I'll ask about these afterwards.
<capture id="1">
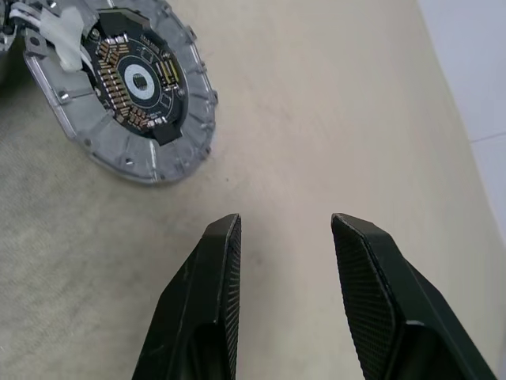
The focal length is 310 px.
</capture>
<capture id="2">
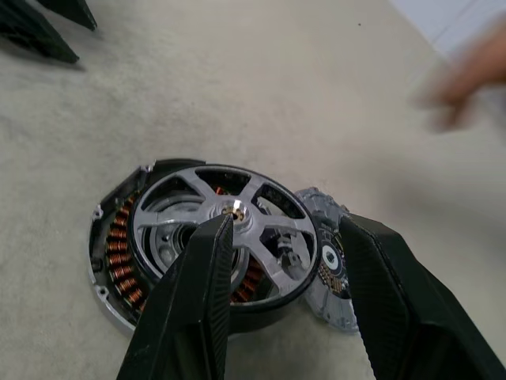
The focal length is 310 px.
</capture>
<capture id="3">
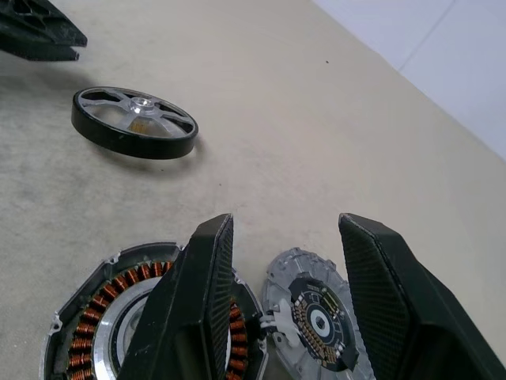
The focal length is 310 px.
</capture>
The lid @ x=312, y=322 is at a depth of 0.173 meters.
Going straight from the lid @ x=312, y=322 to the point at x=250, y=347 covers 0.044 meters.
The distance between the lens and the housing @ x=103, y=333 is 0.124 meters.
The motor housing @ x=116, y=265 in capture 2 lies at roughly 0.128 meters from the camera.
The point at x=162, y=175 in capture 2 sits 0.153 meters from the camera.
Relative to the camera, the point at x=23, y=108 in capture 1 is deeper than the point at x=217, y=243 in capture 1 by 0.032 meters.
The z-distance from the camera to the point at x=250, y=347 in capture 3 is 0.145 meters.
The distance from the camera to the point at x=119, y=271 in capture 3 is 0.145 meters.
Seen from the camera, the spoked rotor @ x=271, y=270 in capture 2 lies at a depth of 0.131 meters.
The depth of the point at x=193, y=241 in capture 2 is 0.078 meters.
